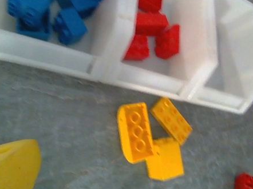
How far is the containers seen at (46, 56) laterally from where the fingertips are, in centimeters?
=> left by 9.9 cm
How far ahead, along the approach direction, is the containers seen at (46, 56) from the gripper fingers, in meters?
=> approximately 0.128 m
